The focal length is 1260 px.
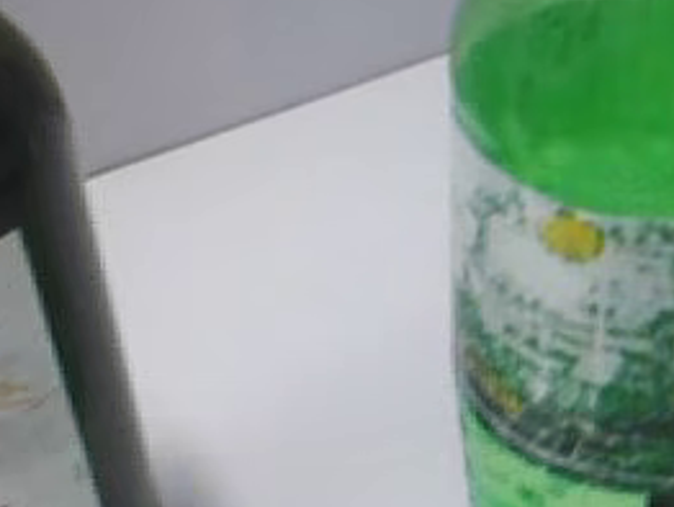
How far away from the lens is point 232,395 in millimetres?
316

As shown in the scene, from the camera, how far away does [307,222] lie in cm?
37.0

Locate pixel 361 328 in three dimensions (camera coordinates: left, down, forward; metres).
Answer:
(-0.006, 0.020, 0.338)

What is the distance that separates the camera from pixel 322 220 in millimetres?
372

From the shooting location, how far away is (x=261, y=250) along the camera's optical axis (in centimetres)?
35.9

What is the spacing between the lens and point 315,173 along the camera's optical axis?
0.388 metres

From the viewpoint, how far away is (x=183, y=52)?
427mm

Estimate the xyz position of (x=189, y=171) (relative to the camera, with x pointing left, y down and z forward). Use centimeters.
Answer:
(4.6, -2.6, 38.9)

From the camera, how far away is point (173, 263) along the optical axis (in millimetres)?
355

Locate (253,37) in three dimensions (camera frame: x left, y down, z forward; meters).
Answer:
(0.029, -0.075, 0.437)

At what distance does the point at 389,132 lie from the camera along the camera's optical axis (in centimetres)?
40.9

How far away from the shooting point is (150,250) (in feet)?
1.180

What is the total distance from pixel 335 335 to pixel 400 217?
0.186ft
